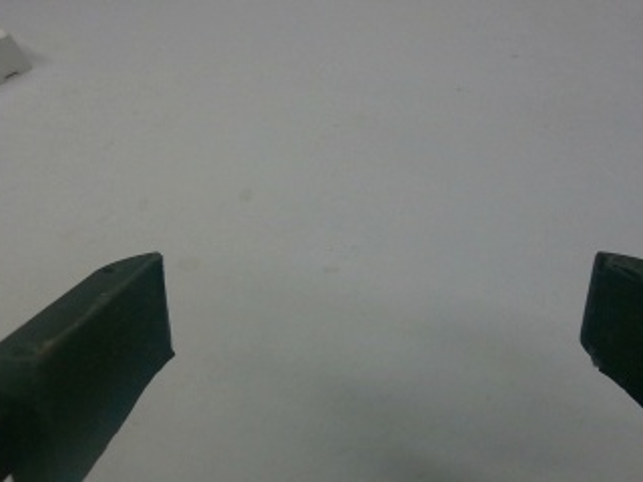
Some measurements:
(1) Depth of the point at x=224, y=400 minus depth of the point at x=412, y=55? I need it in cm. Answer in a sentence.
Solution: That's about -13.8 centimetres.
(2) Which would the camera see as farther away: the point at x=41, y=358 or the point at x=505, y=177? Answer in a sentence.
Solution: I'd go with the point at x=505, y=177.
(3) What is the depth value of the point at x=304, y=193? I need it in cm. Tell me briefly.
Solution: 20.6 centimetres, roughly.
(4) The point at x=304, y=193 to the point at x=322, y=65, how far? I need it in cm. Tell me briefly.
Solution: 12.0 centimetres or so.
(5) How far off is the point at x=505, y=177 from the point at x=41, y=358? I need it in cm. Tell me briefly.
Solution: Roughly 19.6 centimetres in a straight line.
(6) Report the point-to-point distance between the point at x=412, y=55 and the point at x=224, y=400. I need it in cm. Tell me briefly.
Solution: About 24.1 centimetres apart.
